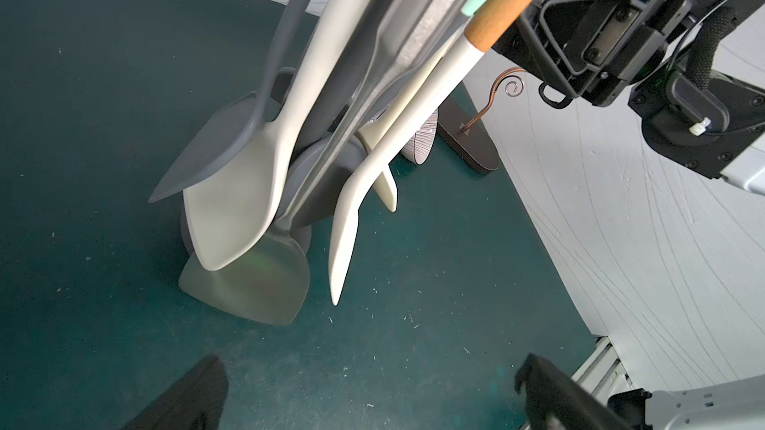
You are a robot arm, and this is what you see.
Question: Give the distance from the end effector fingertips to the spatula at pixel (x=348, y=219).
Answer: Distance from the fingertips to the spatula at pixel (x=348, y=219): 4 in.

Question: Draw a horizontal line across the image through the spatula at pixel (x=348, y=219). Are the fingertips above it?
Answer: No.

